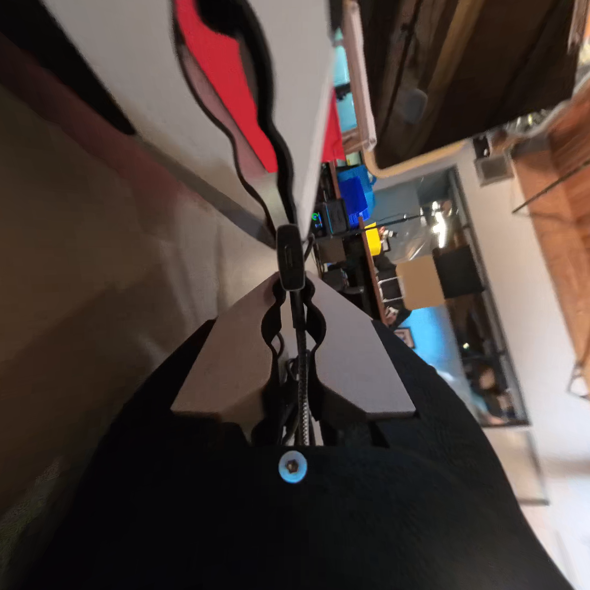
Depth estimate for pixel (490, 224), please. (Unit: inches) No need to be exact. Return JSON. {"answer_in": 136}
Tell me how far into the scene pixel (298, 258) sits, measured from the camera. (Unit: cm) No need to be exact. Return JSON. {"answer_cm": 10}
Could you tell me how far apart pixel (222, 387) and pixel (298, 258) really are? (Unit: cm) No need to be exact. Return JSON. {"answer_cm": 5}
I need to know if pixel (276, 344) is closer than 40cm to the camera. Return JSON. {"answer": true}
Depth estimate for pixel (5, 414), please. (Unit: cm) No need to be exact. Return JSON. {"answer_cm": 6}
